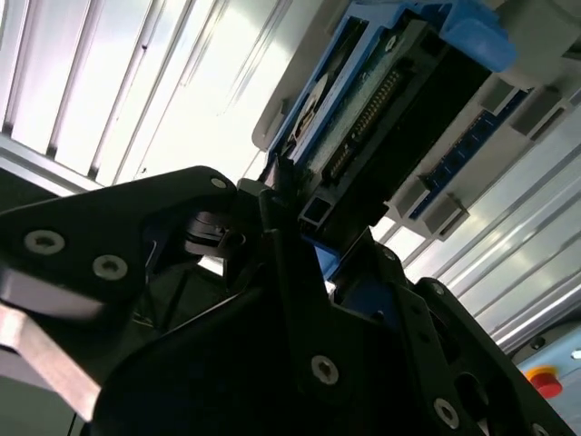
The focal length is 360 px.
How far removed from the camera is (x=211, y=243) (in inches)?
4.27

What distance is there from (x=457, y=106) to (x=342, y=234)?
0.05m

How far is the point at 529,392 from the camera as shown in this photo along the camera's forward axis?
3.44 inches

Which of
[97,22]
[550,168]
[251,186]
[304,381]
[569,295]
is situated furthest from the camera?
[569,295]

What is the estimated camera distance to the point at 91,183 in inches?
13.82

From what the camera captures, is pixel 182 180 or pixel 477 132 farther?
pixel 477 132

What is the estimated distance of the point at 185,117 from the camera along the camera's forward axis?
316 mm

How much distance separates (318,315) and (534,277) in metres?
0.41

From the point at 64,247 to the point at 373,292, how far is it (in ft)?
0.26

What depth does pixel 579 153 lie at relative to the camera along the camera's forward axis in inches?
12.53

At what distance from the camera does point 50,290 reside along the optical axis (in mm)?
60

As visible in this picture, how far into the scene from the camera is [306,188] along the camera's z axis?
123mm

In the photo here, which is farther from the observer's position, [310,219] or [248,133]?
[248,133]

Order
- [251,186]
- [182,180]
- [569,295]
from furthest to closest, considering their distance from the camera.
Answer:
[569,295], [251,186], [182,180]

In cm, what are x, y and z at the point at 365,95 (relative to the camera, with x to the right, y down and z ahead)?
(2.3, -3.7, 10.9)

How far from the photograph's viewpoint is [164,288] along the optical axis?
4.634 feet

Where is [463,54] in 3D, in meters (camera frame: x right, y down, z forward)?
(0.045, -0.042, 0.092)

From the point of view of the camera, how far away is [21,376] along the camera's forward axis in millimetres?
71

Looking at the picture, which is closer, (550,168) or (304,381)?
(304,381)

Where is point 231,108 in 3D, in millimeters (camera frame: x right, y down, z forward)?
(-49, -93, 309)

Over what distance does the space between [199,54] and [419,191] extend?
0.725ft

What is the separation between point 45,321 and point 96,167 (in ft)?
1.06

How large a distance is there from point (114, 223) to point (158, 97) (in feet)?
0.86
